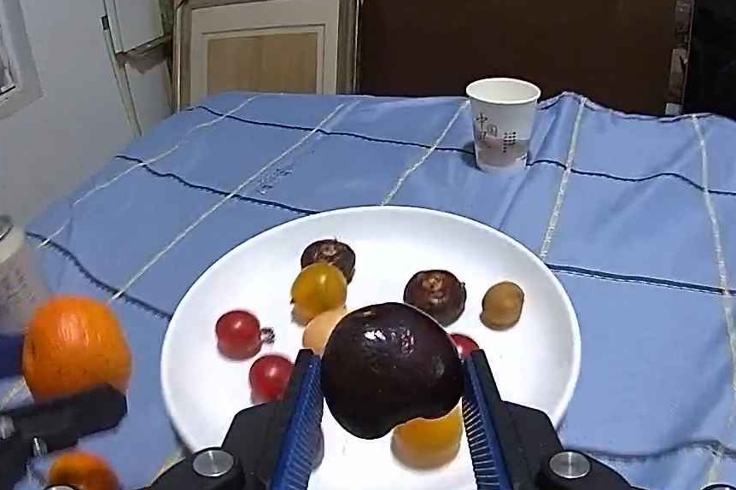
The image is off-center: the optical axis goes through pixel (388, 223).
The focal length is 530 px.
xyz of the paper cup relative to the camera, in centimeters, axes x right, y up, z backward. (10.1, 12.2, -47.7)
